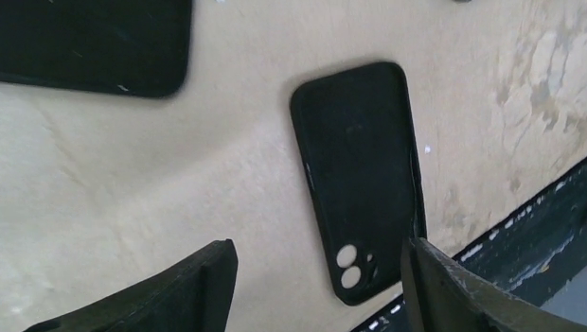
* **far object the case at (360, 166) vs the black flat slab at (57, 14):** case
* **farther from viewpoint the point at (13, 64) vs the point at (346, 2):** point at (346, 2)
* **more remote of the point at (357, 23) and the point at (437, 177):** point at (437, 177)
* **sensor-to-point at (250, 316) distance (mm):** 249
